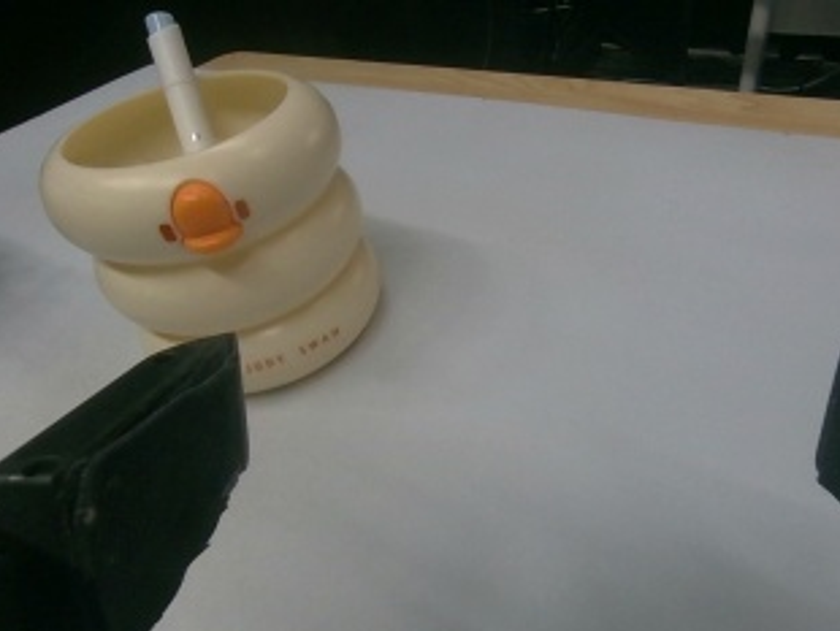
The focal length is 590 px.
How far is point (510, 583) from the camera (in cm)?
17.0
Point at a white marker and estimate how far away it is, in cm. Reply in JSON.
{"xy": [166, 39], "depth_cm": 21.8}
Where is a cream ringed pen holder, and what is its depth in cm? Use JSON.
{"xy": [218, 228], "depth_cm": 17.8}
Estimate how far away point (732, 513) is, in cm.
17.6
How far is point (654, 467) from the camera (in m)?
0.191
